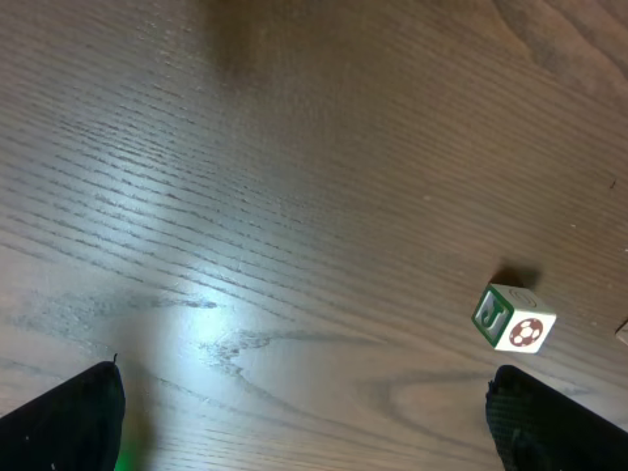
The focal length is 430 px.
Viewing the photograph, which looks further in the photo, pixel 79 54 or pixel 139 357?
pixel 139 357

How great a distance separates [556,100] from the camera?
8.78 inches

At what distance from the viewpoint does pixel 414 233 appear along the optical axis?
242mm

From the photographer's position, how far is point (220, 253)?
22.6cm

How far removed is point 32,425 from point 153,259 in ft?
0.53

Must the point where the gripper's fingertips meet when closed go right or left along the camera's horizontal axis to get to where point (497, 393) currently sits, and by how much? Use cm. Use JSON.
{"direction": "right", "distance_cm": 4.3}

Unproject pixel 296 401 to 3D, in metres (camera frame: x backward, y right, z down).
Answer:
(-0.283, -0.012, 0.111)

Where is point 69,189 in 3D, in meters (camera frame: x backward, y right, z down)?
(-0.198, -0.116, -0.022)

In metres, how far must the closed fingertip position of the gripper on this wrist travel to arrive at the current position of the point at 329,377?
0.19

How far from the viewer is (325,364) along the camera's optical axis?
273mm

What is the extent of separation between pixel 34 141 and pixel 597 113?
0.927 ft

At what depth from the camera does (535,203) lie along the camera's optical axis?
24.8cm

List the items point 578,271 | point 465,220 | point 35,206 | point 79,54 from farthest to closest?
point 578,271, point 465,220, point 35,206, point 79,54

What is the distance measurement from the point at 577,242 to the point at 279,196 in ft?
0.62

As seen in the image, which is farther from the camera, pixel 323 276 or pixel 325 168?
pixel 323 276

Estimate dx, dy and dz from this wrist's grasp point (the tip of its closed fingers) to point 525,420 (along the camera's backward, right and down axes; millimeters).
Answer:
(15, 43, 1)

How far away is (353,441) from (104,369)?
265mm

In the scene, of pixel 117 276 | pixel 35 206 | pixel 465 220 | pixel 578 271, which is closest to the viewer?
pixel 35 206

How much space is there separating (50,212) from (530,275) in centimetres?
27.6

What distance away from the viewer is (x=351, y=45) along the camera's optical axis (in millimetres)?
194

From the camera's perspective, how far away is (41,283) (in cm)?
21.6

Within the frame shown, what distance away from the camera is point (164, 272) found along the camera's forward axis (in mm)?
225

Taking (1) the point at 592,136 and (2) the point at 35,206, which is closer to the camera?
(2) the point at 35,206

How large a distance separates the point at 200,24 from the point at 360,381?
23.0 centimetres

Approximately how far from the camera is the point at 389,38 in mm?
195

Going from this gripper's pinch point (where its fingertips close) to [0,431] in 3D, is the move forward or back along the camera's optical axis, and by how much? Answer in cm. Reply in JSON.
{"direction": "back", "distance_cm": 3.3}

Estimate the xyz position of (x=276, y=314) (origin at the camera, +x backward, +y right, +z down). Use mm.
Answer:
(-250, -22, 47)
